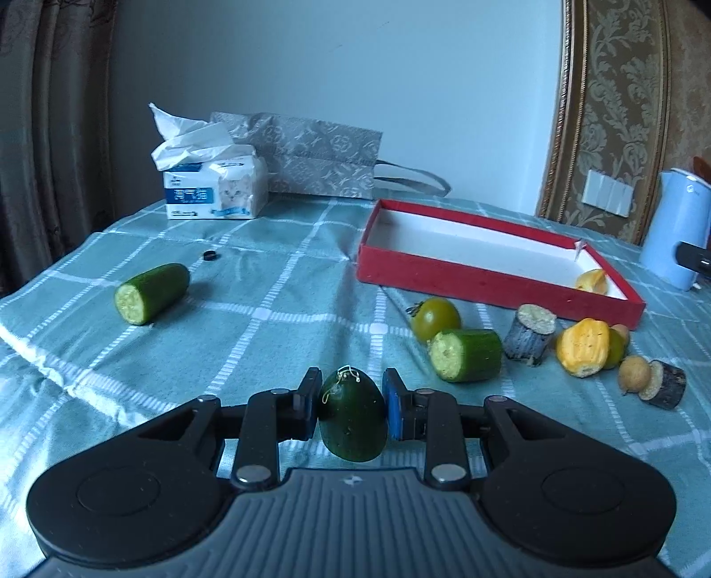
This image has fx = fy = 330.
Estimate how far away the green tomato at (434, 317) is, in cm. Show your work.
Physical span ≈ 3.3 cm
Opposite edges: (411, 327), (456, 308)
Span in pixels = √((456 - 411)² + (327 - 308)²) = 49 px
Depth = focal length · physical span / span in pixels = 330 · 3.3 / 49 = 22.2 cm
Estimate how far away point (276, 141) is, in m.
0.49
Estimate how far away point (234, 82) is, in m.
0.69
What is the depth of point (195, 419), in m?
0.08
